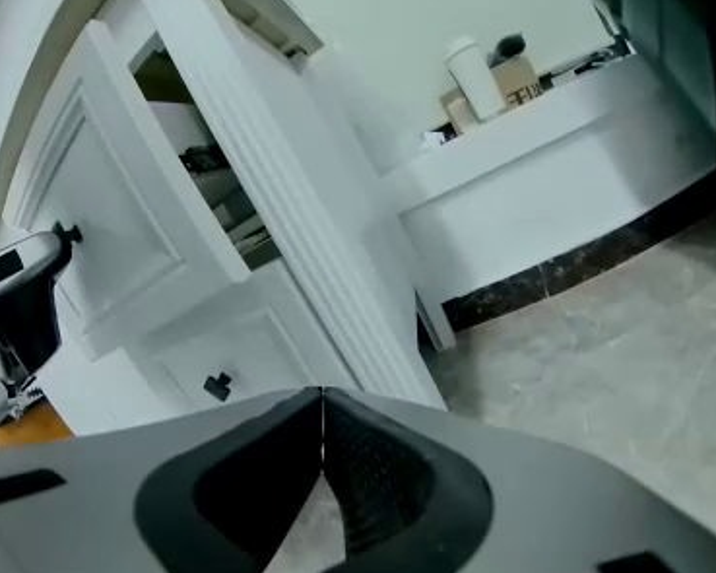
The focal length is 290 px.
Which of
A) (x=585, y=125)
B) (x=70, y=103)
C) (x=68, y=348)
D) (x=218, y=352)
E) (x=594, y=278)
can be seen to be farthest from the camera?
(x=594, y=278)

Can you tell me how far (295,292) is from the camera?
0.806ft

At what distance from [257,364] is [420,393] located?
0.164m

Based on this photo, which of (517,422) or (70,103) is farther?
(517,422)

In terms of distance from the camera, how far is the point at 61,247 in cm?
17.5

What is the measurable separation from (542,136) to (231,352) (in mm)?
675

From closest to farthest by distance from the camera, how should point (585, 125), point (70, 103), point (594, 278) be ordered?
point (70, 103)
point (585, 125)
point (594, 278)

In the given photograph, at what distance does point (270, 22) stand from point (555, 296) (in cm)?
79.9

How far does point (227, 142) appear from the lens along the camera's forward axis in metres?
0.192

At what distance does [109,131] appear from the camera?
0.453 feet

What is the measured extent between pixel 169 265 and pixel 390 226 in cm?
49.4

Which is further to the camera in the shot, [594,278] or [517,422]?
[594,278]

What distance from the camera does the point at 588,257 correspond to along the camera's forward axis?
1.904ft

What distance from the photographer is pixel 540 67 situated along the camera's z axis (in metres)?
0.606

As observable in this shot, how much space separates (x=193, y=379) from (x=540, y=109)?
76.5 centimetres

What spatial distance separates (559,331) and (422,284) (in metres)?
0.304

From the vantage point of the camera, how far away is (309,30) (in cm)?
42.3

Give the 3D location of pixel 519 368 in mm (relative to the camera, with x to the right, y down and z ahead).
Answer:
(302, 158, 522)

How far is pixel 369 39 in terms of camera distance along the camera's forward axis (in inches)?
25.11

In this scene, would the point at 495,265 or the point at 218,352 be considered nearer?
the point at 218,352

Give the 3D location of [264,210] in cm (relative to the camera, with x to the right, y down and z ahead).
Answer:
(-7.1, -5.7, 21.2)

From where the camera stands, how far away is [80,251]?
0.678 feet

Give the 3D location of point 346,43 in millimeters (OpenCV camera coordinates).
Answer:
(-20, -668, 649)
